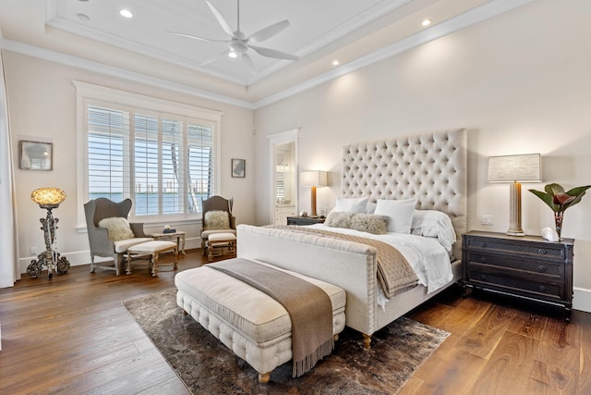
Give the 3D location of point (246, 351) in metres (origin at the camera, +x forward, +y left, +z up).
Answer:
(1.85, 0.32, -0.99)

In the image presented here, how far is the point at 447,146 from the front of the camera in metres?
3.67

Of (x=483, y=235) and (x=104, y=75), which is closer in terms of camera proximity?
(x=483, y=235)

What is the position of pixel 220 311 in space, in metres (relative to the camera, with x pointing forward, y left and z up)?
(2.04, 0.54, -0.81)

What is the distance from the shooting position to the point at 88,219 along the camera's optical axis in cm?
439

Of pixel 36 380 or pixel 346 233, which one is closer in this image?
pixel 36 380

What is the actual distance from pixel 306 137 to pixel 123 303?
13.5 ft

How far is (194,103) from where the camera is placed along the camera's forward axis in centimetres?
600

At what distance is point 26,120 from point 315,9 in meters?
4.49

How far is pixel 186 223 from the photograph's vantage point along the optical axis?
5891 mm

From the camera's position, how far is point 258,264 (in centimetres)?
282

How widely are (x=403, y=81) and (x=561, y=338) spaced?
11.3ft

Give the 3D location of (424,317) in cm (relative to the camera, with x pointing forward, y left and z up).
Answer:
(279, -126, -117)

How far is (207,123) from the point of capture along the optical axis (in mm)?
6184

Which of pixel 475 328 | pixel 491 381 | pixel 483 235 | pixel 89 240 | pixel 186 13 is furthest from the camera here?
pixel 89 240

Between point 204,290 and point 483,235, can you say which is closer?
point 204,290

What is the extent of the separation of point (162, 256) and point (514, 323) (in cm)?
532

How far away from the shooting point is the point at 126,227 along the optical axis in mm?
4660

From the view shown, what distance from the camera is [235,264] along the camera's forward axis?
2.82 metres

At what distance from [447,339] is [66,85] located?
6.16 m

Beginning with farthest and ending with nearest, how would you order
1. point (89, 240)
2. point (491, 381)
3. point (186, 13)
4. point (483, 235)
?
1. point (89, 240)
2. point (186, 13)
3. point (483, 235)
4. point (491, 381)

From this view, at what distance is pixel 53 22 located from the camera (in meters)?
3.87

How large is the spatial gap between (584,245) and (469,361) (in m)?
1.98
